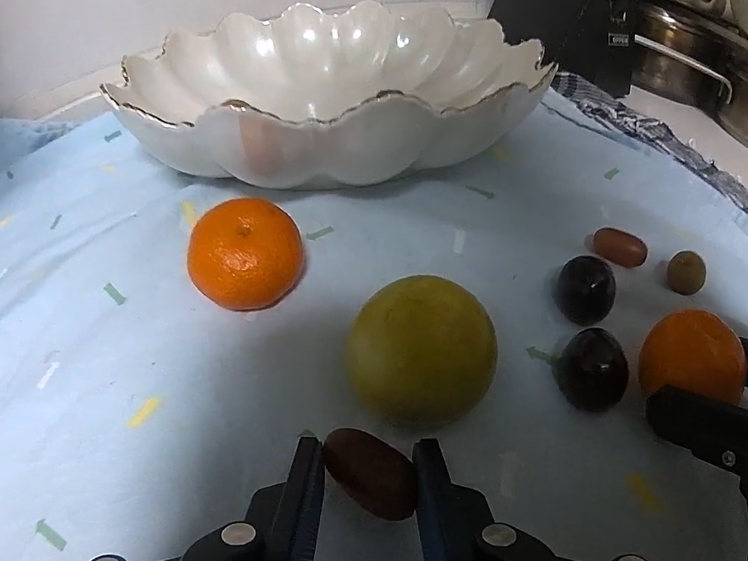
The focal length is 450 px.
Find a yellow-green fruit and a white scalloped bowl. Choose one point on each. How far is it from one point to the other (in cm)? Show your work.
Yellow-green fruit: at (423, 344), depth ≈ 12.2 cm
White scalloped bowl: at (306, 98), depth ≈ 30.9 cm
Gap across the image ≈ 19.8 cm
Depth gap = 30.9 - 12.2 = 18.7 cm
Straight-line distance = sqrt(gap across the image^2 + depth gap^2) = sqrt(19.8^2 + 18.7^2) = 27.2 cm
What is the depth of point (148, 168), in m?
0.256
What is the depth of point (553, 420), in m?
0.143
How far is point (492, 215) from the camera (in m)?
0.213
